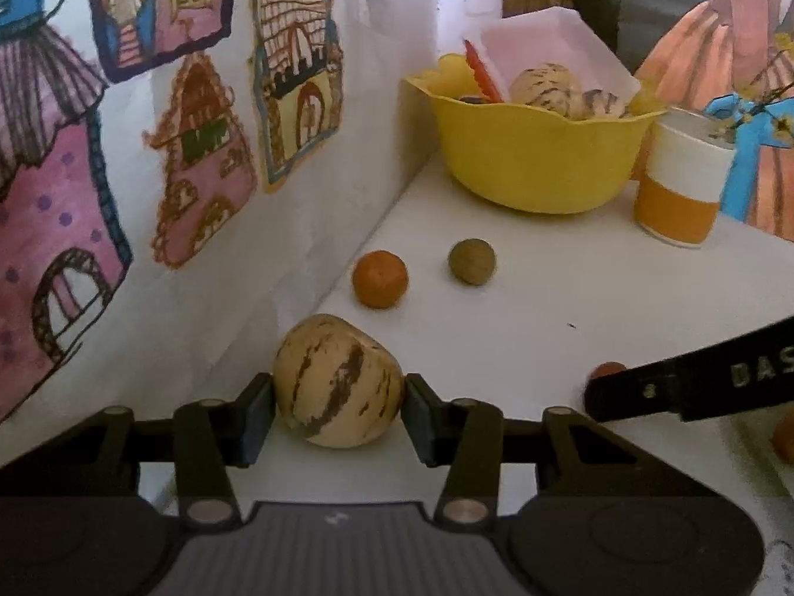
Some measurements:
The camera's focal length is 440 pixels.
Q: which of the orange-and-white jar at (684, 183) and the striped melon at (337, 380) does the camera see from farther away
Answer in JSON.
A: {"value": "orange-and-white jar"}
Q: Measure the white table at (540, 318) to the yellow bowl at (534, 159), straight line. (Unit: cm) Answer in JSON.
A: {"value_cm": 11.1}
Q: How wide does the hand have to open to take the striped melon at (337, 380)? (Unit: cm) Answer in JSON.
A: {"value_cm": 4.5}
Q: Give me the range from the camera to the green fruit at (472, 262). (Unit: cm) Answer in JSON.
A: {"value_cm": 23.7}
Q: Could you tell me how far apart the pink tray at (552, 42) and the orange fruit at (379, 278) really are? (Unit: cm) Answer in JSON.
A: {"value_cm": 24.4}
